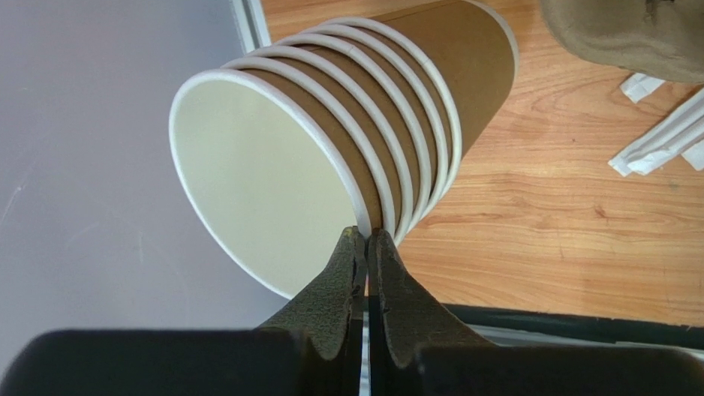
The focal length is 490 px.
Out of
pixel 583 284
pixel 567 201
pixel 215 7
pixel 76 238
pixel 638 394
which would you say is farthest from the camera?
pixel 215 7

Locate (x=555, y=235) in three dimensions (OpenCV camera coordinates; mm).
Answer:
(142, 26, 337)

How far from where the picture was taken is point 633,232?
31.3cm

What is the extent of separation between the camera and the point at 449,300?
1.320 feet

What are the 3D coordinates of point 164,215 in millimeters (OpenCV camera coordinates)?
(-133, 12, 352)

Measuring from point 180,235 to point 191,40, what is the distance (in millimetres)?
145

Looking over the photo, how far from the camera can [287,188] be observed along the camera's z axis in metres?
0.194

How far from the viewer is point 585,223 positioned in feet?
1.061

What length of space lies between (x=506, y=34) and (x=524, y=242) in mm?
167

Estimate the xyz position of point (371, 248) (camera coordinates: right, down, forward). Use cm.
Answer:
(0.5, 1.3, 12.4)

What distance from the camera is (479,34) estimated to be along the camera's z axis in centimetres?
21.2

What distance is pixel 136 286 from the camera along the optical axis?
33.3cm

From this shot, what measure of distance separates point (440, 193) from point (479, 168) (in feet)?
0.549

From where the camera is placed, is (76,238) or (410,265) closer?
(76,238)

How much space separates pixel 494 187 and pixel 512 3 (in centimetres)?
12.3

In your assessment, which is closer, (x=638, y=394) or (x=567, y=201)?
(x=638, y=394)

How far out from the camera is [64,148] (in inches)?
11.19

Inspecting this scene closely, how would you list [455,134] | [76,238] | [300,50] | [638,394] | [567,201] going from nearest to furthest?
1. [638,394]
2. [300,50]
3. [455,134]
4. [76,238]
5. [567,201]

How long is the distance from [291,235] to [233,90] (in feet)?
0.201

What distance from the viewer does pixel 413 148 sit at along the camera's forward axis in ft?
0.511

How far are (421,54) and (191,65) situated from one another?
250 millimetres

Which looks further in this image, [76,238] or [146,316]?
[146,316]

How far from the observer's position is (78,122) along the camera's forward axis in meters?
0.291
